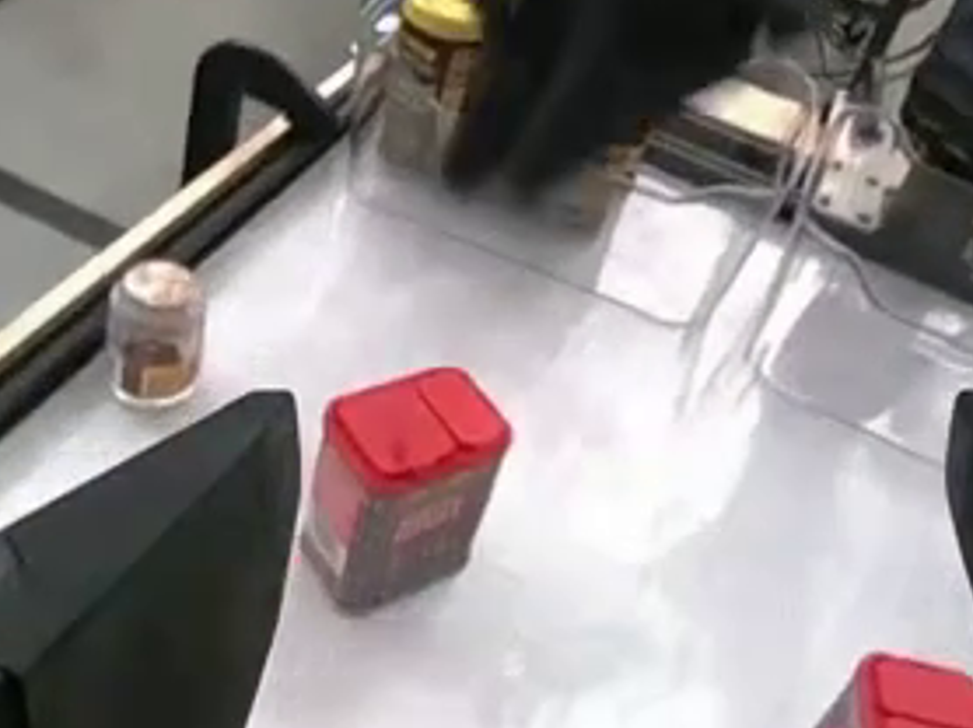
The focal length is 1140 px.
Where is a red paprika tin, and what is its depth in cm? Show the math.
Position in the image: (411, 432)
Edges: (383, 602), (428, 372)
Size in pixels = sqrt((428 - 383)**2 + (602 - 372)**2) = 234 px
Actual size ~ 9.6 cm
Depth = focal length * actual size / size in pixels = 1140 * 9.6 / 234 = 46.8 cm
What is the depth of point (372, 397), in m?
0.44
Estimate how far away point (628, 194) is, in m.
0.71
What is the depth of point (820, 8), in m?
0.34
